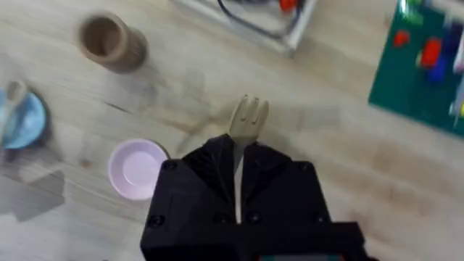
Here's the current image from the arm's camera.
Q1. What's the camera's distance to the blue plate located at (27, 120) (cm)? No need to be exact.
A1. approx. 34 centimeters

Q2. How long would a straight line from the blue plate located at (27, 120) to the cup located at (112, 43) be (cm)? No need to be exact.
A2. approx. 15 centimeters

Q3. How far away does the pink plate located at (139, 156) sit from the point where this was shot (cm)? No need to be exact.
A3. approx. 35 centimeters

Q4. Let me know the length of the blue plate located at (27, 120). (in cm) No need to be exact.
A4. approx. 7 centimeters

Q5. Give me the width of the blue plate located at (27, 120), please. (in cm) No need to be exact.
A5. approx. 4 centimeters

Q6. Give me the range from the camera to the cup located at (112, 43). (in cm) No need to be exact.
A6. approx. 33 centimeters

